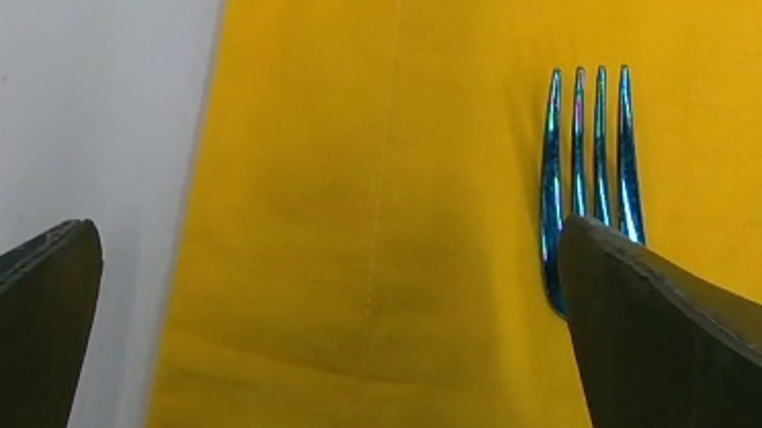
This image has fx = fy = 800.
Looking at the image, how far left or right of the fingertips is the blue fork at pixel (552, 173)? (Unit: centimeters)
Right by 5 cm.
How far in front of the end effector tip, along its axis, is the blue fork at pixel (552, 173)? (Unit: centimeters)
4 cm.
